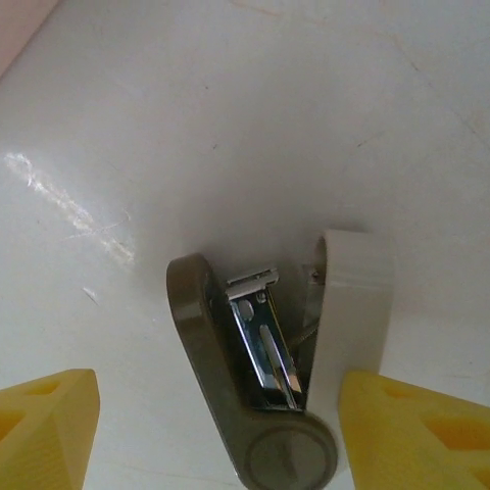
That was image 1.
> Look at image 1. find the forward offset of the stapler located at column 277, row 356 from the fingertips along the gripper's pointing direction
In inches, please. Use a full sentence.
The approach depth from the fingertips to the stapler located at column 277, row 356 is about 0.2 in.
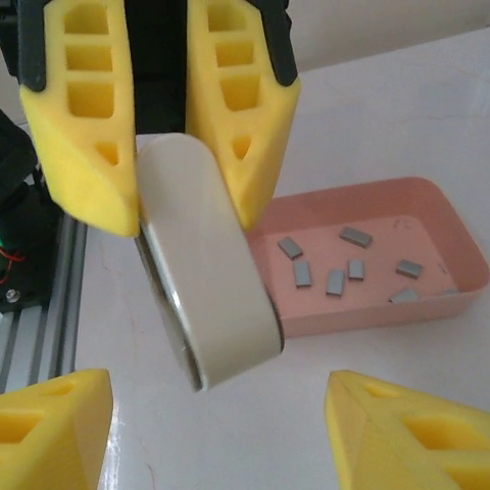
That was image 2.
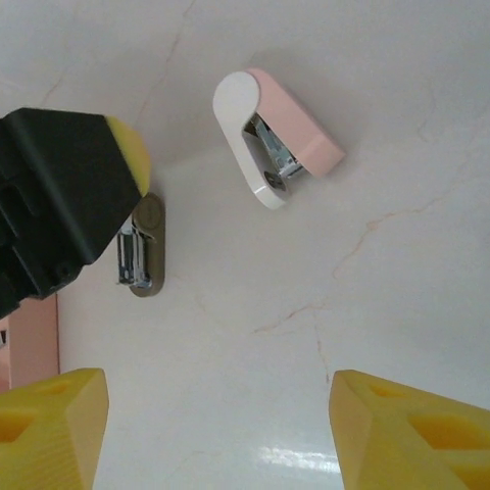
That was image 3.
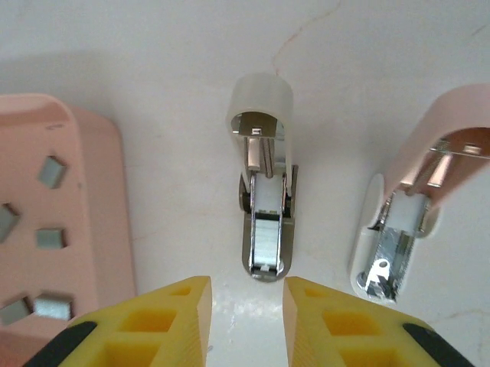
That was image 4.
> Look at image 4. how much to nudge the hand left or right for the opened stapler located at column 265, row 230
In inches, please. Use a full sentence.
The left-right offset of the opened stapler located at column 265, row 230 with respect to the end effector is 0.4 in right.
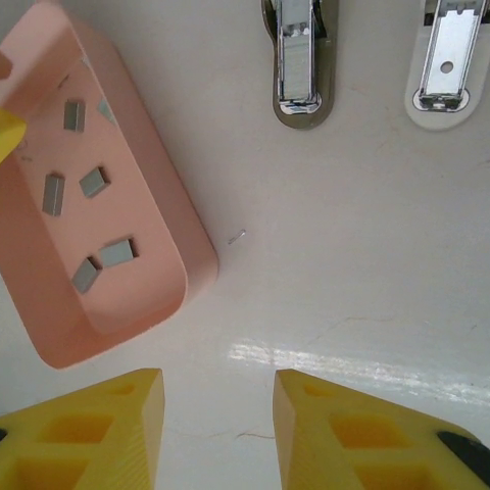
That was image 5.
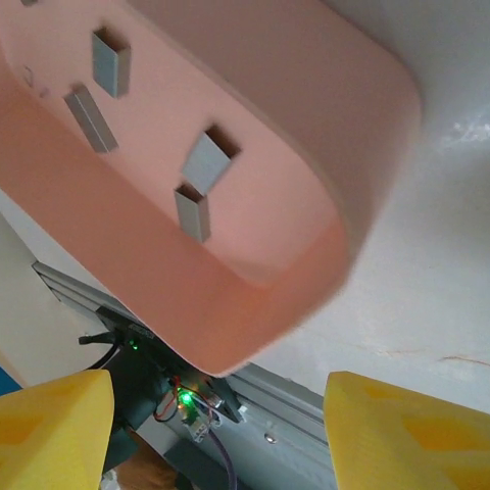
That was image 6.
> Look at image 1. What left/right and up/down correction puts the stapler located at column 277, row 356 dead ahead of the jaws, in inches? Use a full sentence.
For the TCP to aim directly at the stapler located at column 277, row 356, the required in-plane correction is 0.5 in right and 0.2 in up.
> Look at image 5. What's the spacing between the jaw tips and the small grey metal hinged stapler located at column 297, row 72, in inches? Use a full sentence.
The separation between the fingertips and the small grey metal hinged stapler located at column 297, row 72 measures 5.5 in.
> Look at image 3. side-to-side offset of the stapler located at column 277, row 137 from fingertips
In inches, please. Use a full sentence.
The TCP must translate sideways to align with the stapler located at column 277, row 137, by 1.1 in right.
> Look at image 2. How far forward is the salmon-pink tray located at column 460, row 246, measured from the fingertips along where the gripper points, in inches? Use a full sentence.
Depth-wise, along the approach, the salmon-pink tray located at column 460, row 246 lies in front of the fingers by 8.7 in.
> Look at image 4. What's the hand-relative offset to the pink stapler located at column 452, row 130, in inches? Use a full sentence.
To bring the fingertips to the pink stapler located at column 452, row 130, the gripper must move 2.3 in right, 1.9 in up and 0.6 in forward.
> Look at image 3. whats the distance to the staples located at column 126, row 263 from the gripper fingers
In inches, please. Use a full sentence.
The straight-line distance between the gripper tips and the staples located at column 126, row 263 is 6.6 in.
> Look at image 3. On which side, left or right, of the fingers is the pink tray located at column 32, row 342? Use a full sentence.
To grasp the pink tray located at column 32, row 342, the jaws have to slide left.
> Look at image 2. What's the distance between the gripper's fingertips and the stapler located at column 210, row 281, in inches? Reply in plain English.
Straight-line range from the fingertips to the stapler located at column 210, row 281: 1.0 in.
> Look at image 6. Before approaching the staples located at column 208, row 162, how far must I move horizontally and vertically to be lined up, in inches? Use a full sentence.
Getting the TCP in line with the staples located at column 208, row 162 takes 0.1 in left and 1.4 in up.
